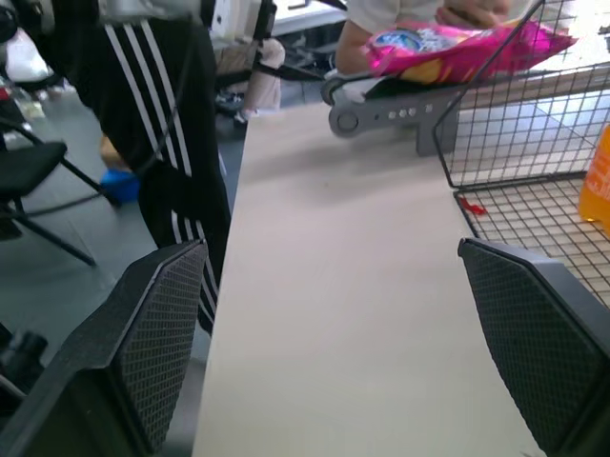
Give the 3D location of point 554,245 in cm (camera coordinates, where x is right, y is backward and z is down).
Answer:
(18.9, -27.8, 1.3)

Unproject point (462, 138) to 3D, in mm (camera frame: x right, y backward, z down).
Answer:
(178, -411, -98)

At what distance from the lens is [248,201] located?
0.400 metres

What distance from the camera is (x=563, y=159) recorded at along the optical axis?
353 mm

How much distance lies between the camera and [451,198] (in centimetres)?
33.9

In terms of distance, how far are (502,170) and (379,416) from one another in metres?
0.264

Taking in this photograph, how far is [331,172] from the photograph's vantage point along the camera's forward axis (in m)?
0.410

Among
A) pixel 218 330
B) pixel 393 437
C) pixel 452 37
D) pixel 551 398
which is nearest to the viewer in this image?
pixel 551 398

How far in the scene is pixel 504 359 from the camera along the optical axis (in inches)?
3.18

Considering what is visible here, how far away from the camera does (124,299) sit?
0.067m

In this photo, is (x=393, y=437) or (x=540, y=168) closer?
(x=393, y=437)

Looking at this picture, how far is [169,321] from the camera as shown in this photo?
0.073 metres

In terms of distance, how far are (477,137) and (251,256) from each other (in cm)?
27.7

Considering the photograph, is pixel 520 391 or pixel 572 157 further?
pixel 572 157

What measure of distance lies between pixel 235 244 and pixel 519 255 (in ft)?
0.948

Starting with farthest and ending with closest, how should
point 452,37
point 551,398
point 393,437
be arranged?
point 452,37 → point 393,437 → point 551,398

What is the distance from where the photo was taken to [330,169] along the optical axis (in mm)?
413

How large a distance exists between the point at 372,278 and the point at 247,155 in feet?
0.931

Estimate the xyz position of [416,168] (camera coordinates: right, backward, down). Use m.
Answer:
(0.117, -0.383, -0.060)

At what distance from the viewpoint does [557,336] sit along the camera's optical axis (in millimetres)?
64

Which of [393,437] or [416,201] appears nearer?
[393,437]

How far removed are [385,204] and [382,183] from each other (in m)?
0.034

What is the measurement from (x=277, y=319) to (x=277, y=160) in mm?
242
